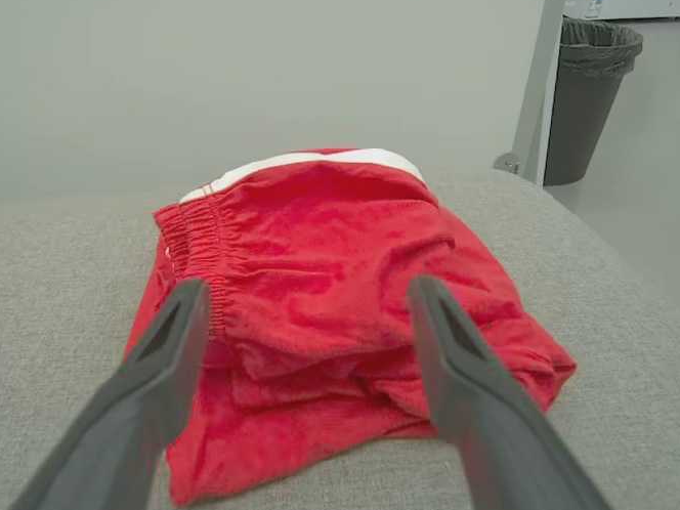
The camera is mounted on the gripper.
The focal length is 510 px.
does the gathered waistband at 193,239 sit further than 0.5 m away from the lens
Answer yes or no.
no
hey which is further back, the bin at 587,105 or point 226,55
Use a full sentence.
From the camera's viewpoint, the farther of the bin at 587,105 and point 226,55 is the bin at 587,105.
